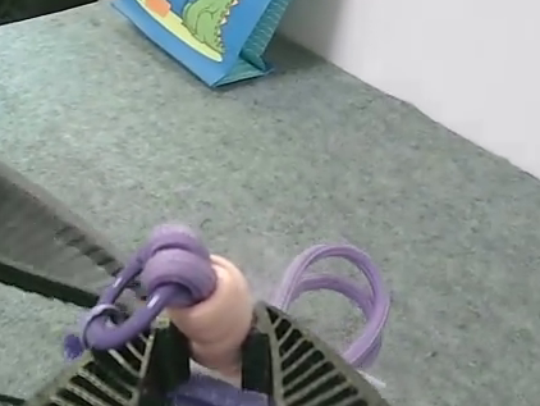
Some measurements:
The pink charm at pixel (219,305) lies at roughly 10 cm from the camera.
Of pixel (333,36) and pixel (86,97), the more distant from the viewpoint is pixel (333,36).
Pixel (142,18) lies at roughly 64 cm from the camera.
Between pixel (187,247) and pixel (257,58), the one that lies farther from the camera is pixel (257,58).
Pixel (147,126) appears at a camera distance of 52 cm.
